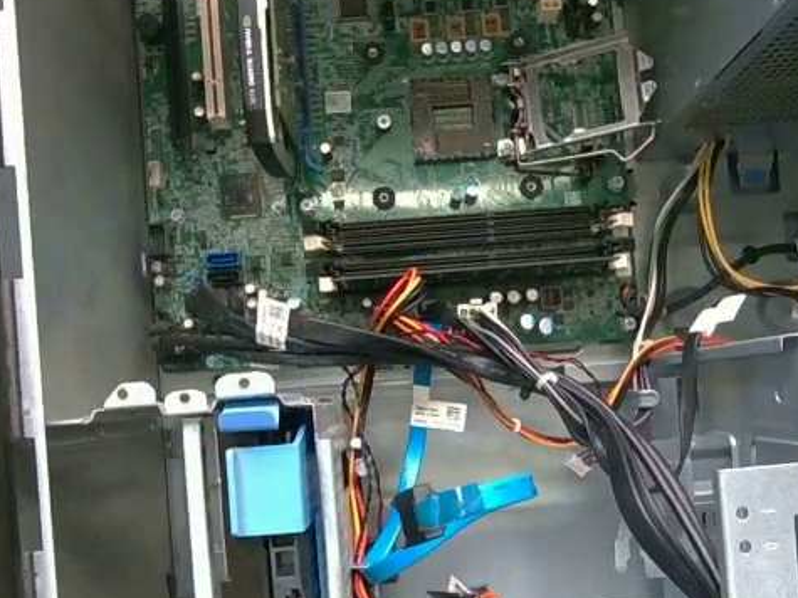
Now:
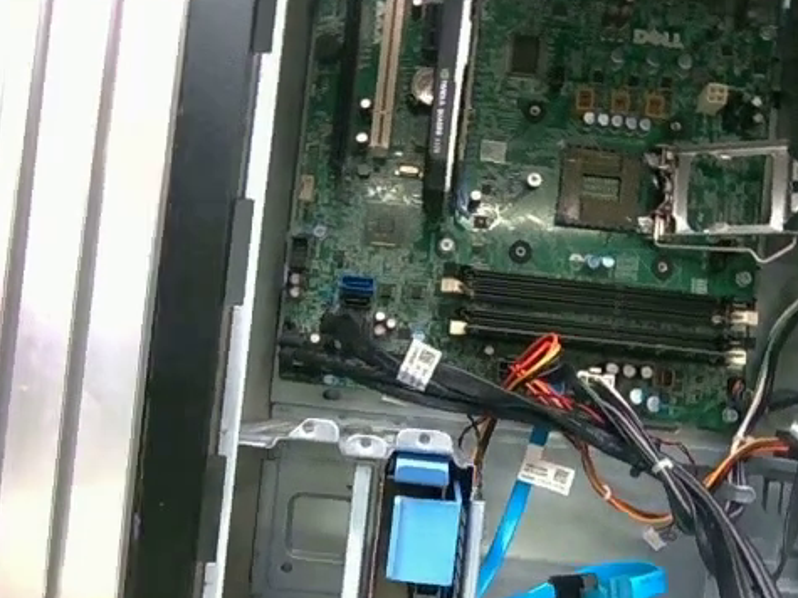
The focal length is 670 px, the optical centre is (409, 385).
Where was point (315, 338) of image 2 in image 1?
[188, 323]
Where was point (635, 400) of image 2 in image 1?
[527, 326]
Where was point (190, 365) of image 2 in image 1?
out of view
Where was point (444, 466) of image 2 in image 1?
[272, 408]
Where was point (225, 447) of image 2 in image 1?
[32, 428]
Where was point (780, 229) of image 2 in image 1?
[636, 122]
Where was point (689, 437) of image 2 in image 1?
[591, 355]
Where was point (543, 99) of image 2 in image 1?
[380, 40]
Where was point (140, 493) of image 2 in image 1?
out of view
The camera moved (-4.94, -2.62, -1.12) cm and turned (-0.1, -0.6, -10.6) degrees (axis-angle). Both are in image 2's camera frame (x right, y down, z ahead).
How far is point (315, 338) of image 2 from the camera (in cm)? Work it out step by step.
Same point in image 1: (188, 323)
Lens distortion: small
With the camera's turn undone = (188, 323) rotated by (0.1, 0.6, 10.6) degrees = (211, 283)
Disparity in x = 211 - 315 = -104 px
Pixels from centre = 211 - 409 = -198 px
Depth = (focal length · move right - pixels from centre · move ahead) / disparity = (670 · (-4.94) - (-198) · (-1.12)) / (-104) = (-3309.8 - 221.76) / (-104) = -3531.56 / (-104) = 34.0 cm
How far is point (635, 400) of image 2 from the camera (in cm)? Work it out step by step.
Same point in image 1: (527, 326)
Lens distortion: small
With the camera's turn undone = (527, 326) rotated by (0.1, 0.6, 10.6) degrees = (543, 348)
Disparity in x = 543 - 635 = -92 px
Pixels from centre = 543 - 409 = 134 px
Depth = (focal length · move right - pixels from centre · move ahead) / disparity = (670 · (-4.94) - 134 · (-1.12)) / (-92) = (-3309.8 - (-150.08)) / (-92) = -3159.72 / (-92) = 34.3 cm
